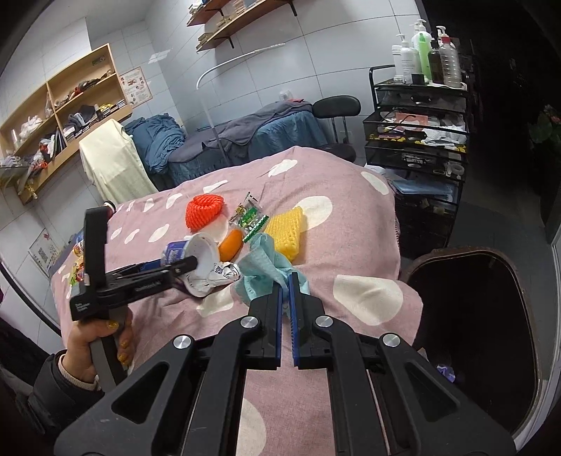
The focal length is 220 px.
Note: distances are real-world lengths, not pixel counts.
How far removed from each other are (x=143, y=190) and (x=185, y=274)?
1.614m

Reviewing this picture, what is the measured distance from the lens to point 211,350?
0.229ft

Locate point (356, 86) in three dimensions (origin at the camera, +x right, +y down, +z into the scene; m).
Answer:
(0.423, -0.829, 1.027)

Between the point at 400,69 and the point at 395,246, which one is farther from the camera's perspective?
the point at 400,69

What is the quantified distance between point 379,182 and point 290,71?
127.8 centimetres

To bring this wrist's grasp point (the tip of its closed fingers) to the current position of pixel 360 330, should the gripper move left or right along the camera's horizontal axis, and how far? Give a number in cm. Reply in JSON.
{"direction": "right", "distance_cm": 6.4}

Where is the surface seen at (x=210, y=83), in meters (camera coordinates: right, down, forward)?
(-0.758, -1.471, 1.767)

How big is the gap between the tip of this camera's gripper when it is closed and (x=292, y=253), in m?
0.112

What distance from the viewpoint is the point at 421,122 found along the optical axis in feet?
1.607

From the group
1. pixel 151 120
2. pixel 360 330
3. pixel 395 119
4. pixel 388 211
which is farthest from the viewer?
pixel 151 120

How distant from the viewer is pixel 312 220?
297 millimetres

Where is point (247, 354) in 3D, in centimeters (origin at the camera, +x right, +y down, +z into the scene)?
(-1.4, 4.7, 6.9)

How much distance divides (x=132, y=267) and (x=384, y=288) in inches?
12.28

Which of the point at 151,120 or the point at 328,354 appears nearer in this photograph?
the point at 328,354

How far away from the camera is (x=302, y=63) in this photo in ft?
3.668

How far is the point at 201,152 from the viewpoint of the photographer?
1.190 meters

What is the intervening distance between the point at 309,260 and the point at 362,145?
1.221 meters

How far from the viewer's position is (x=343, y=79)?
3.432 ft

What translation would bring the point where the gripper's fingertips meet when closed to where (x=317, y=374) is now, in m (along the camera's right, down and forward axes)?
(0.025, 0.081, 0.012)

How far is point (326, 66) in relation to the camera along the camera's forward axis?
1041 millimetres

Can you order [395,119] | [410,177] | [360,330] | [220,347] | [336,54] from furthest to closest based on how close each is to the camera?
[336,54]
[410,177]
[395,119]
[360,330]
[220,347]

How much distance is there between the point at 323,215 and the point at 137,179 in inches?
67.50

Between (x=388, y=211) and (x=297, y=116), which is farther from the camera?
(x=297, y=116)

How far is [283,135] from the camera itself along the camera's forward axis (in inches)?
41.58

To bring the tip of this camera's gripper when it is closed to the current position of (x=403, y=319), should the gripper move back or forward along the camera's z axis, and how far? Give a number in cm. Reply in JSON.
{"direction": "forward", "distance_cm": 3.5}

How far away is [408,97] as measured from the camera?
0.533 meters

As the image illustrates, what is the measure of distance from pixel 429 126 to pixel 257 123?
31.65 inches
